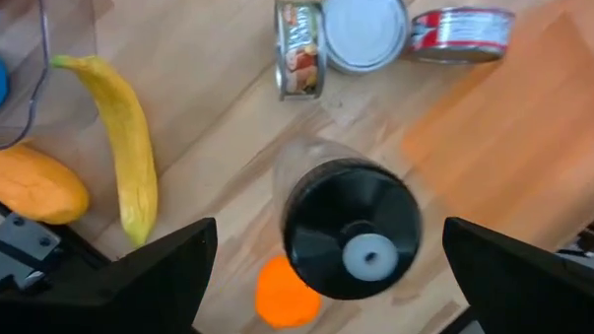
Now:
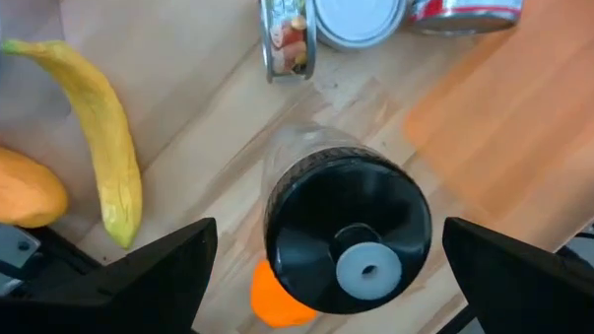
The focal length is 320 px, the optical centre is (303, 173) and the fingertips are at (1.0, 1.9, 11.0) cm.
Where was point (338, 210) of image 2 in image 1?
[345, 208]
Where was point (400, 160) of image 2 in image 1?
[398, 174]
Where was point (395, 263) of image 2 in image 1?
[392, 251]
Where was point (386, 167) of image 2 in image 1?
[385, 175]
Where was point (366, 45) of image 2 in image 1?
[370, 70]
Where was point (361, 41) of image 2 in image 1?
[365, 66]
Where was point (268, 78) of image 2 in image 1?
[280, 96]
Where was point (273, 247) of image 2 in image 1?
[289, 240]
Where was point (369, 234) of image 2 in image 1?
[371, 230]
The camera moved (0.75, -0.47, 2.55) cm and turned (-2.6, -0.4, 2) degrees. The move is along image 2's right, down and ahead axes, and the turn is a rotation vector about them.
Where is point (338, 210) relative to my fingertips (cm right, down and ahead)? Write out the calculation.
Same point in image 1: (345, 208)
Lens distortion: small
Without the rotation = (345, 208) rotated by (2.6, 0.4, -2) degrees = (348, 192)
Shift in y = 192 - 210 = -18 px
Pixels from centre = 192 - 173 = 19 px
Depth = (focal length * move down - pixels from centre * move ahead) / shift = (320 * (-0.47) - 19 * 2.55) / (-18) = (-150.4 - 48.45) / (-18) = -198.85 / (-18) = 11.0 cm
Right of the camera = (x - centre x) * depth / focal length = (338 - 303) * 11.0 / 320 = 1.2 cm
Down from the camera = (y - centre y) * depth / focal length = (210 - 173) * 11.0 / 320 = 1.3 cm
From the fingertips = (right, down, depth) - fingertips = (1.2, 1.3, 11.0) - (1.0, 1.9, 11.0) = (0.2, -0.6, 0.0) cm
Between the fingers? yes
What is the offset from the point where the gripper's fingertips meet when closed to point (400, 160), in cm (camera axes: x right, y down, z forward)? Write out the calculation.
Same point in image 1: (398, 174)
Lens distortion: small
Without the rotation = (398, 174) rotated by (2.6, 0.4, -2) degrees = (400, 156)
Shift in y = 156 - 160 = -4 px, too small to triangulate
Depth: about 33.2 cm
Right of the camera = (x - centre x) * depth / focal length = (400 - 303) * 33.2 / 320 = 10.1 cm
Down from the camera = (y - centre y) * depth / focal length = (160 - 173) * 33.2 / 320 = -1.3 cm
From the fingertips = (right, down, depth) - fingertips = (10.1, -1.3, 33.2) - (1.0, 1.9, 11.0) = (9.1, -3.2, 22.2) cm
Between the fingers? no
